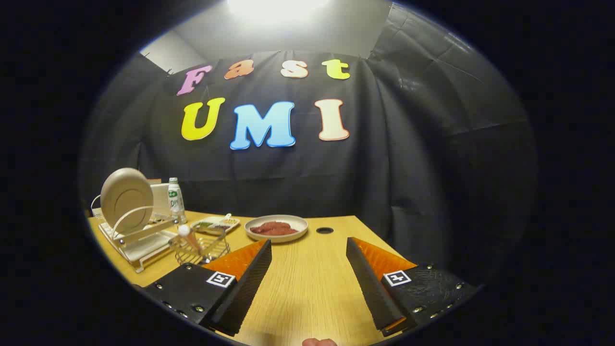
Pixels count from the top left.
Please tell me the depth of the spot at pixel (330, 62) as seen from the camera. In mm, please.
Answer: Relative to the camera, the spot at pixel (330, 62) sits at a depth of 841 mm.
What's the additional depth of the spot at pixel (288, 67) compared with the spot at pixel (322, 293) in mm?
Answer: Behind the spot at pixel (322, 293), at a greater camera distance, sits the spot at pixel (288, 67), by 631 mm.
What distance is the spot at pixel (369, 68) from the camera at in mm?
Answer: The photo places the spot at pixel (369, 68) at a depth of 824 mm.
